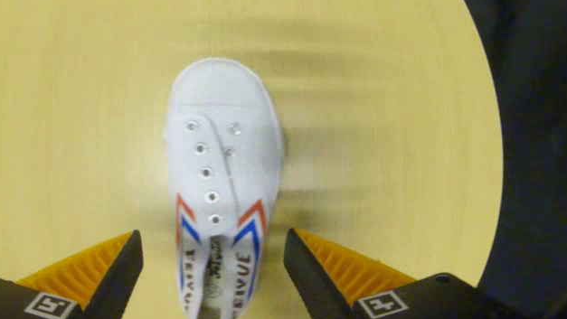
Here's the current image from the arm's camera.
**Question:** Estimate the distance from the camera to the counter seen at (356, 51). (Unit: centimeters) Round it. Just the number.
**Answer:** 26

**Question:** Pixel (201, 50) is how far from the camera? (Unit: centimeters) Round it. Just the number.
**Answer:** 24

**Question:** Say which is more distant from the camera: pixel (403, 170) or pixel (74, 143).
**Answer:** pixel (403, 170)

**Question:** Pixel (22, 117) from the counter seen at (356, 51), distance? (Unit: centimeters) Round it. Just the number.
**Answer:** 36

